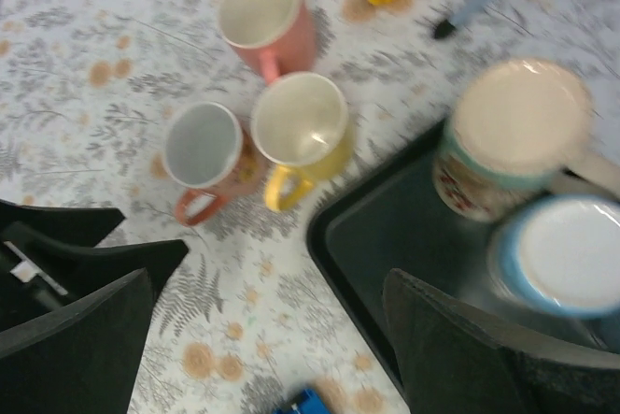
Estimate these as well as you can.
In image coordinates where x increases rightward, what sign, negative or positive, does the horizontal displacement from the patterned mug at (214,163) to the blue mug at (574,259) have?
Positive.
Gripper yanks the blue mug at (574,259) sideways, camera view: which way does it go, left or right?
Left.
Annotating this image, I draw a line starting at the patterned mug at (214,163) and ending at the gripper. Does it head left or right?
Right.
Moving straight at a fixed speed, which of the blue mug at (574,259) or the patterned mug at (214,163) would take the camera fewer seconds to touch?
The blue mug.
